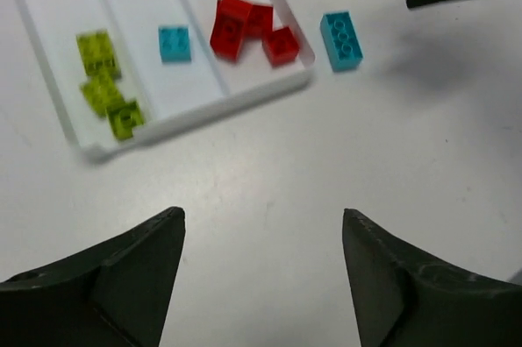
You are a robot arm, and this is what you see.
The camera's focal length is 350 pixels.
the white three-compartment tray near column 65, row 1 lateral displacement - 9.0 inches left
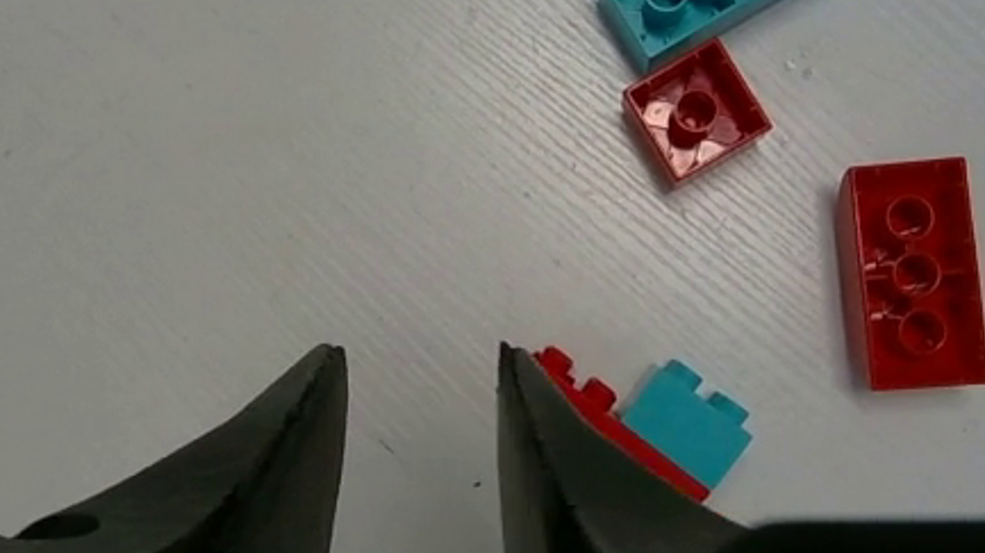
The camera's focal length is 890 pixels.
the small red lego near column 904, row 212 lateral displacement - 5.3 inches right
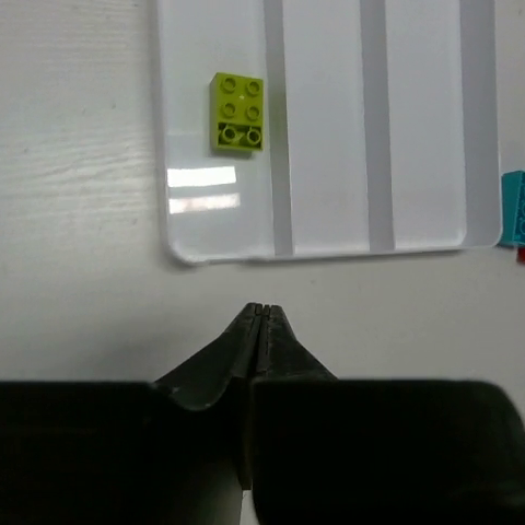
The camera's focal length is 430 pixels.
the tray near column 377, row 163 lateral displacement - 3.2 inches right
